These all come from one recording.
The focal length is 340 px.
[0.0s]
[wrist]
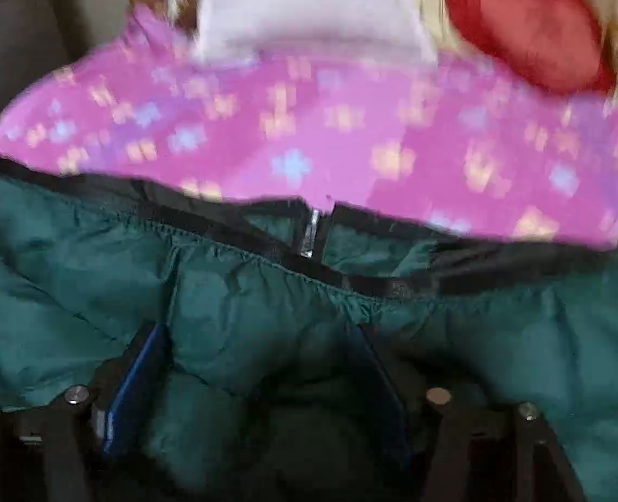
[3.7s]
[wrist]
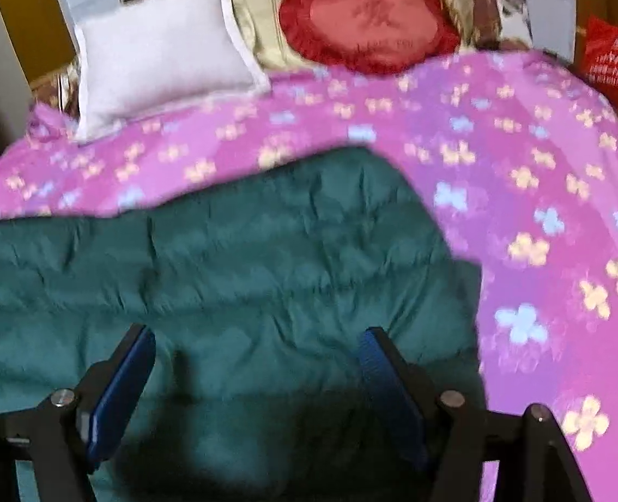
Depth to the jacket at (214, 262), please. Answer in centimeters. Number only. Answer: 16.8
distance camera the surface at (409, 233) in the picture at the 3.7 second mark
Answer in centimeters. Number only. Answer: 16.5
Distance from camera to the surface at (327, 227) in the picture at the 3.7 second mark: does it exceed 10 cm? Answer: Yes
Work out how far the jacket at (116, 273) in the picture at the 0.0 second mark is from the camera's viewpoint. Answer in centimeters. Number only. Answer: 12.4
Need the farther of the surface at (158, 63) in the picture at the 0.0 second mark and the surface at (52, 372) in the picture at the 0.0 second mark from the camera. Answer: surface at (158, 63) in the picture at the 0.0 second mark
